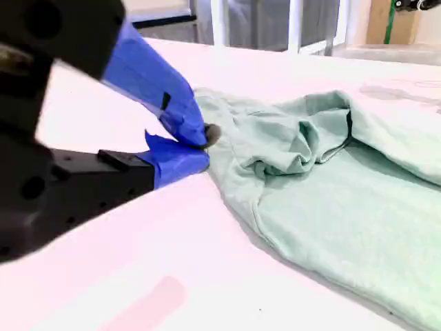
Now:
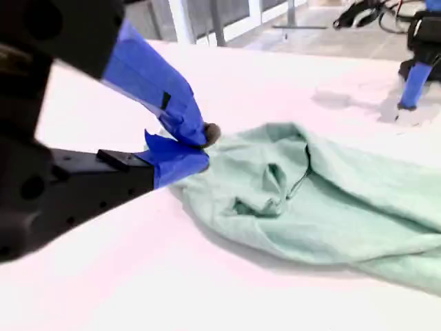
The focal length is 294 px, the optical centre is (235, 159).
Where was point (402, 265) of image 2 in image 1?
out of view
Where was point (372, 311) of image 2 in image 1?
out of view
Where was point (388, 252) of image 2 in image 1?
out of view
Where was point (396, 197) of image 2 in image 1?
out of view
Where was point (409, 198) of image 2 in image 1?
out of view
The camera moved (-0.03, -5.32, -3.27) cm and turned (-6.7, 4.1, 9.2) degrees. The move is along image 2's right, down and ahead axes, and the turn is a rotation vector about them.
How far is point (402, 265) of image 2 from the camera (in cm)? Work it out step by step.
Match in image 1: out of view, so can't triangulate
Estimated depth ~ 15.5 cm
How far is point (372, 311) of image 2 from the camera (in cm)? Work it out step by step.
Match in image 1: out of view, so can't triangulate
Estimated depth ~ 14.7 cm
